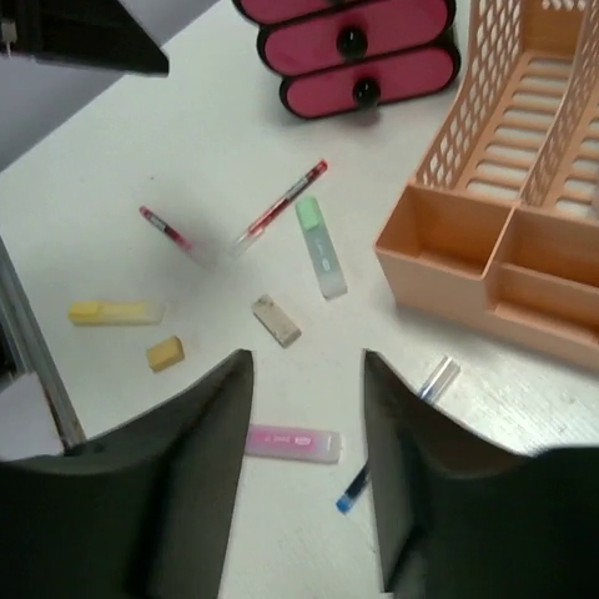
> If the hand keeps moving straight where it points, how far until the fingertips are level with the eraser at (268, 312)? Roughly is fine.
0.20m
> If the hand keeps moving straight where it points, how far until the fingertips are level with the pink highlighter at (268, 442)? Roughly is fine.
0.08m
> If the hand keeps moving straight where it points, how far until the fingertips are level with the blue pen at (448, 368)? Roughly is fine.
0.13m
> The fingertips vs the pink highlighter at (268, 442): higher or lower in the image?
higher
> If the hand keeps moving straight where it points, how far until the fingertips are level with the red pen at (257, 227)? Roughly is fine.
0.31m
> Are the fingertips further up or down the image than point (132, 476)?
up
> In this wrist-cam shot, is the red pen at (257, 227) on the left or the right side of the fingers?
left
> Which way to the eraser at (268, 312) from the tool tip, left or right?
left
